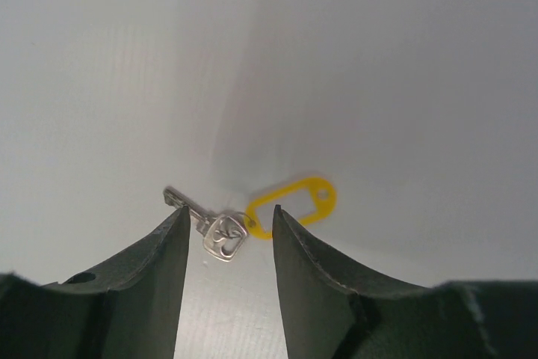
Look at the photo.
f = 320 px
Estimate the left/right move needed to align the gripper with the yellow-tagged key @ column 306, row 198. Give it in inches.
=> 1.6 inches right
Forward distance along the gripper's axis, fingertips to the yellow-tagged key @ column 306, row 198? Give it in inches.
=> 0.7 inches
